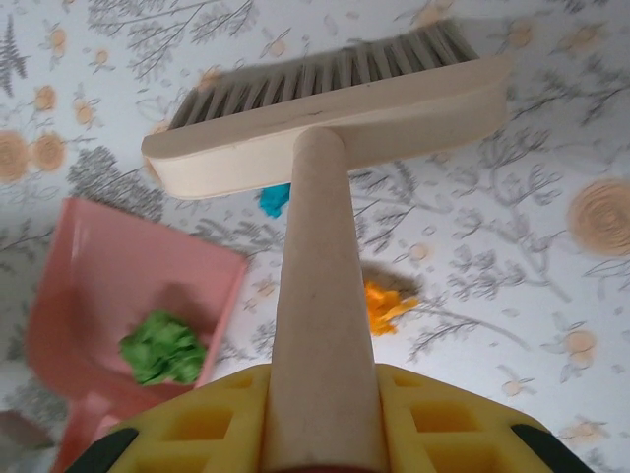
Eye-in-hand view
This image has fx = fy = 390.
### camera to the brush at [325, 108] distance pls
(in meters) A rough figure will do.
0.15 m.

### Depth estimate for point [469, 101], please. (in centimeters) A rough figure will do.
14 cm.

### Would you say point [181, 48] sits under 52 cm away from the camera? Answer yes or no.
Yes.

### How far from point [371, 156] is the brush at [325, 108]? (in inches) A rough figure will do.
1 in.

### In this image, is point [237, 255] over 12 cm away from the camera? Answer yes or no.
Yes.

